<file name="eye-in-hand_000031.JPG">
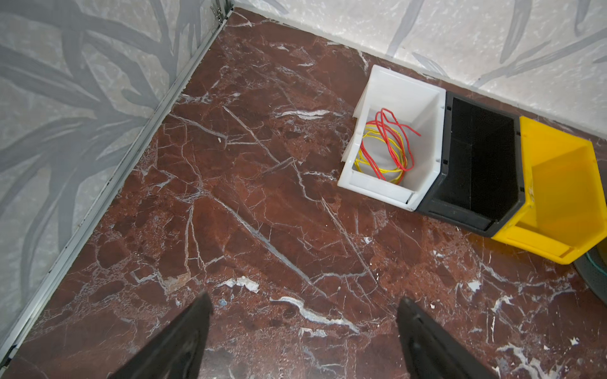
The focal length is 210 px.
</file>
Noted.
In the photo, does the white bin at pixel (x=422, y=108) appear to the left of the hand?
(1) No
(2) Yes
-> (1)
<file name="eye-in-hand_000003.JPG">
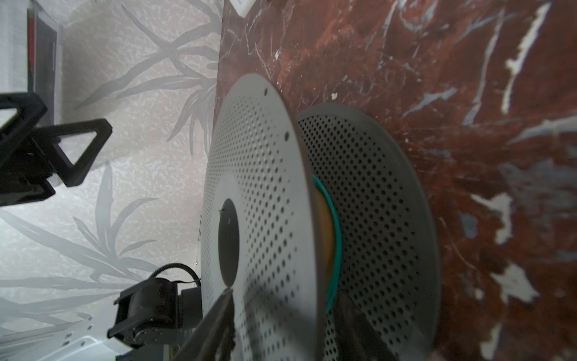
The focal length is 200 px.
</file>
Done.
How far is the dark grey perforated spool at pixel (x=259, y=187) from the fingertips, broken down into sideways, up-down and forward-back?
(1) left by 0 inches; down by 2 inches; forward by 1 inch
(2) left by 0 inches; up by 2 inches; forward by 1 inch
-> (2)
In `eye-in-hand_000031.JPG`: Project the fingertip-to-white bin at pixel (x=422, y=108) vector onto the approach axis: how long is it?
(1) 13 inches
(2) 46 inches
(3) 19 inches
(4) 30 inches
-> (1)
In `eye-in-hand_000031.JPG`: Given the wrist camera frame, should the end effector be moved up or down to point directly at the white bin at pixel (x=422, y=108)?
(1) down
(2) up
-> (2)
